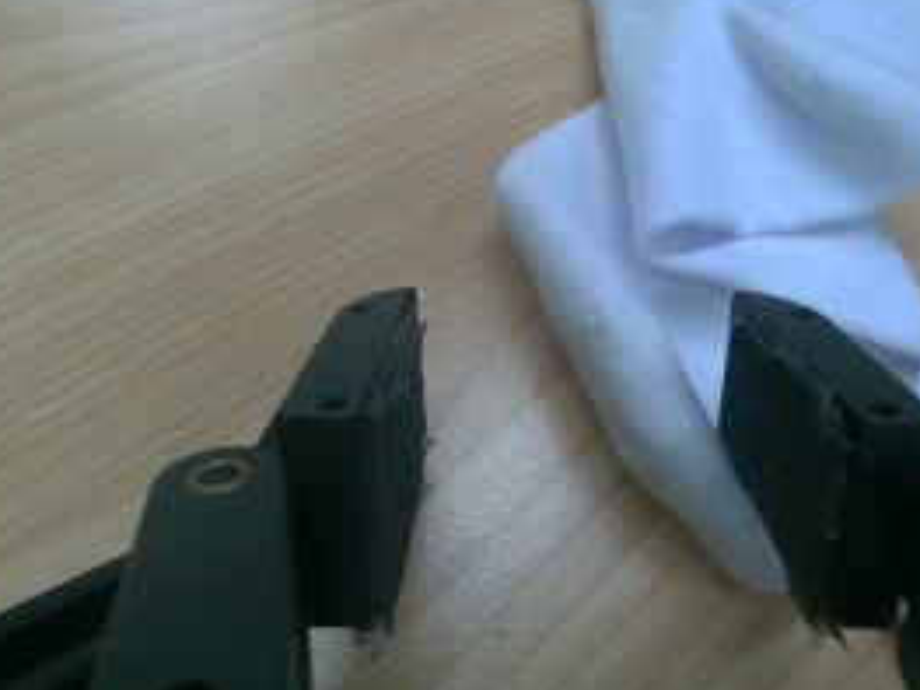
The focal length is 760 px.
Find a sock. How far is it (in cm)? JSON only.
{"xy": [708, 187], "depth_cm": 11.3}
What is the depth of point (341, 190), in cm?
13.6
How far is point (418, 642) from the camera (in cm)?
10.3
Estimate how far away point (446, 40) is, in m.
0.15
